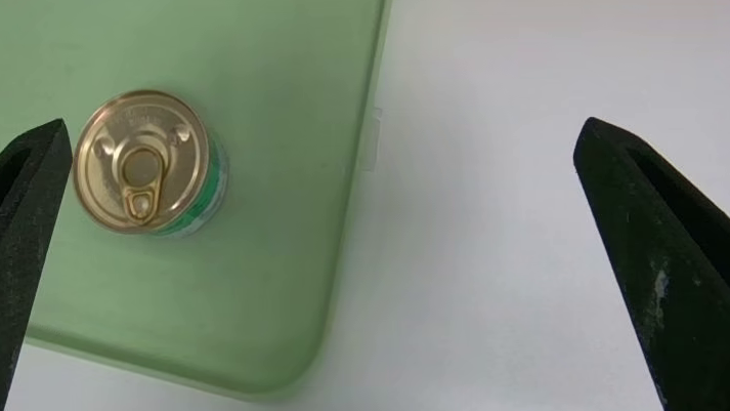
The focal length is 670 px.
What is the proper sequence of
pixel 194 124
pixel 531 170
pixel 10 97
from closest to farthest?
pixel 194 124, pixel 531 170, pixel 10 97

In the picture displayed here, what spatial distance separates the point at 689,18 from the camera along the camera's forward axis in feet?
1.032

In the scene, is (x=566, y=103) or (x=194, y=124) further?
(x=566, y=103)

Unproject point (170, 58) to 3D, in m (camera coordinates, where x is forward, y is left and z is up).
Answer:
(0.331, 0.101, 0.076)

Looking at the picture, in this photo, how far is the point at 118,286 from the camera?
12.20 inches

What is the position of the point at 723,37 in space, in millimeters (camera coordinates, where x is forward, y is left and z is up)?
(312, -154, 74)

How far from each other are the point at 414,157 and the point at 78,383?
191 mm

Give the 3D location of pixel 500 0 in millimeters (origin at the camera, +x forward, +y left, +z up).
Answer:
(324, -63, 98)

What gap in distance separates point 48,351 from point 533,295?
226mm

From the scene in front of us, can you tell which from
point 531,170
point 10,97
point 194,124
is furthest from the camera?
point 10,97

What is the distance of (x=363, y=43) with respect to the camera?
1.062ft

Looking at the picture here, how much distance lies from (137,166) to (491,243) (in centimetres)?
15.9

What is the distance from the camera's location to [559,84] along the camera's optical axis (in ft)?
1.028

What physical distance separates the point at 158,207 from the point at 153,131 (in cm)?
3.5

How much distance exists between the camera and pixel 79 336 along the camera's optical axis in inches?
12.09

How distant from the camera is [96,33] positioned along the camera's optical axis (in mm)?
339

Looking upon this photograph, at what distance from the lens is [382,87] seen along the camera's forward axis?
32.0cm

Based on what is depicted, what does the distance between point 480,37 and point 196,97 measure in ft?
0.463

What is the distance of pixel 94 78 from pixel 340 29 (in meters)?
0.132

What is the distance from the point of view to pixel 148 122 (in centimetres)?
28.8

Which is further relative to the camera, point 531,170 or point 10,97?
point 10,97

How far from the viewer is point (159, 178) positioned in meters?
0.281

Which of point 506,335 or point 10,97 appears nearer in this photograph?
point 506,335
